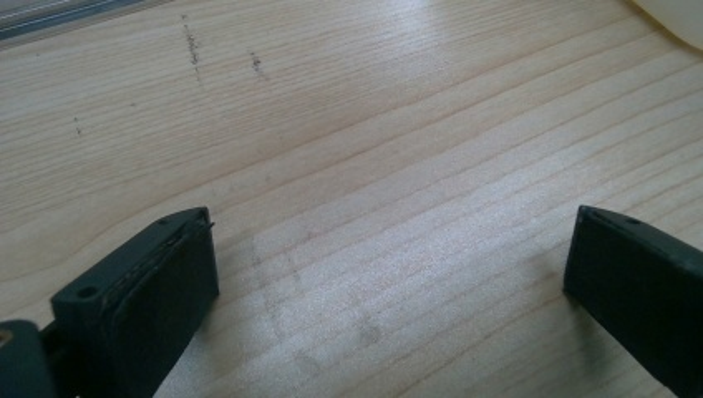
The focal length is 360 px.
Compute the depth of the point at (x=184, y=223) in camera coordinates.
0.074 m
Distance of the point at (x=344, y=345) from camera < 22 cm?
yes
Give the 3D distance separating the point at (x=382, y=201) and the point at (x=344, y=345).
0.041 m
